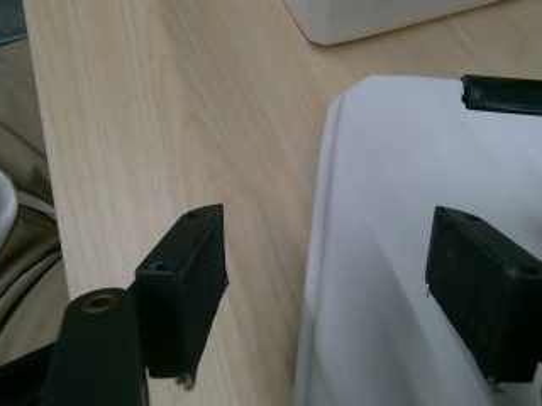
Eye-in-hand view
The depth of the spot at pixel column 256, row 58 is 20.5 cm.
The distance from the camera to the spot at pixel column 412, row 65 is 19.6 cm.
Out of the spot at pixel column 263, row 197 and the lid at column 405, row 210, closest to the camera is the lid at column 405, row 210.
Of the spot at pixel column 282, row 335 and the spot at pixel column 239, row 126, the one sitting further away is the spot at pixel column 239, row 126.
